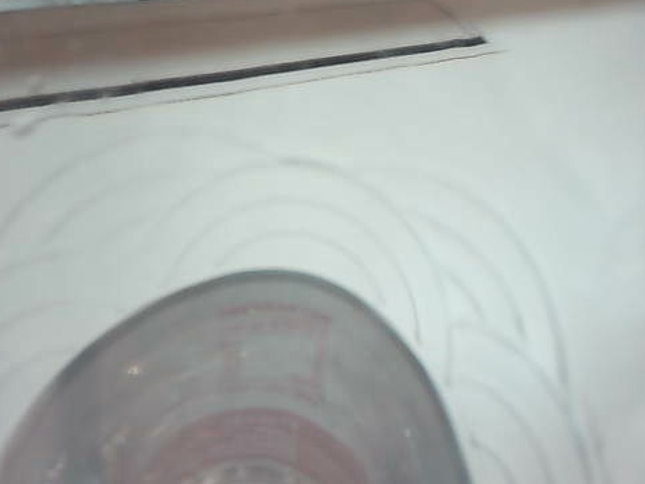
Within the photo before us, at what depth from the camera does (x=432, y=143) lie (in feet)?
1.266

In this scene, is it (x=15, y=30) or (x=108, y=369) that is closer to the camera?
(x=108, y=369)

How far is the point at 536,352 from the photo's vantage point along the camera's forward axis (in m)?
0.268

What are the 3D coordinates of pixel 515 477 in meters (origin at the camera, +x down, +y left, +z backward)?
(0.085, -0.069, -0.225)

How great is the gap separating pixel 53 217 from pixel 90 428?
11.4cm

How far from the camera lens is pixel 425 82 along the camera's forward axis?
445mm

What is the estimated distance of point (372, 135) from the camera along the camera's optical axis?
1.265 ft

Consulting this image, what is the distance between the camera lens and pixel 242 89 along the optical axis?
1.351ft

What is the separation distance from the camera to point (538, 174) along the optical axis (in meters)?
0.372

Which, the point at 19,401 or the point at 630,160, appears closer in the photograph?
the point at 19,401

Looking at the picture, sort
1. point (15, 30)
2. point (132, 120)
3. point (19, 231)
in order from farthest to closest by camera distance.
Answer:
point (15, 30) → point (132, 120) → point (19, 231)

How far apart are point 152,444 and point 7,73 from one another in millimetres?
284

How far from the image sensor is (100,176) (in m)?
0.328

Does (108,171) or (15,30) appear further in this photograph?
(15,30)

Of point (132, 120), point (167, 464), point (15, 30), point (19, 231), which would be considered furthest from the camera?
point (15, 30)

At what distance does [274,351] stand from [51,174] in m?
0.161

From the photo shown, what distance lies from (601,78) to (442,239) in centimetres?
26.5

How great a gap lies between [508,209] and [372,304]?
0.113 metres

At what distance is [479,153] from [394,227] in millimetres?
99

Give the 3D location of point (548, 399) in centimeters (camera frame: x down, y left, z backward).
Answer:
(6.4, -9.2, -25.1)

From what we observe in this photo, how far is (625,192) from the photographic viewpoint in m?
0.366

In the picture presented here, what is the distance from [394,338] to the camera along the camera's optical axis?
273mm

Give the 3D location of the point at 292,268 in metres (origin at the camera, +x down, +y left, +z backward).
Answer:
(0.012, 0.014, -0.291)
